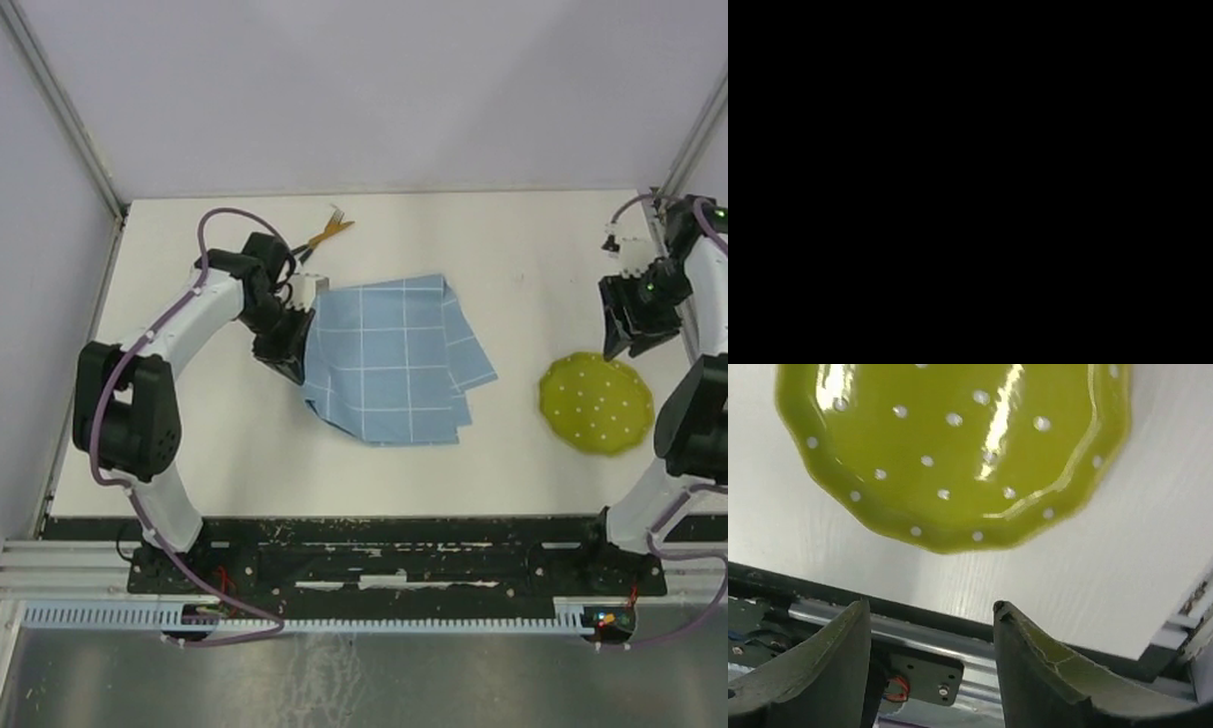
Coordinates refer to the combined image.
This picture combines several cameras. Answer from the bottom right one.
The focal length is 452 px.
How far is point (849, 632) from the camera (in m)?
0.113
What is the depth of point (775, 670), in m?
0.088
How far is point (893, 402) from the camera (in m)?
0.261
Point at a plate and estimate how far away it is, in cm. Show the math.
Location: (954, 405)
Endpoints: (780, 415), (1130, 415)
Size in pixels = 1130 - 780 = 350 px
True size: about 19.4 cm
Distance from the camera = focal length * true size / size in pixels = 452 * 19.4 / 350 = 25.1 cm
